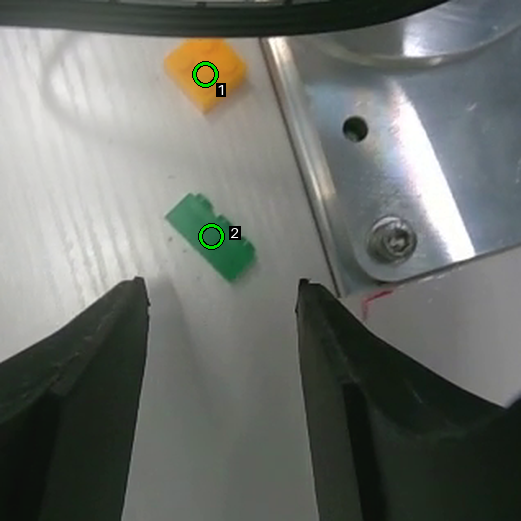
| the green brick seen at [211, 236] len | 2.6 centimetres. |
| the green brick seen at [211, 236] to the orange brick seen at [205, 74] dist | 4.2 centimetres. |
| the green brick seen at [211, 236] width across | 1.2 centimetres. |
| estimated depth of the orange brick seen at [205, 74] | 16.7 centimetres. |
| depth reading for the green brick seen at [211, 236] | 16.9 centimetres. |
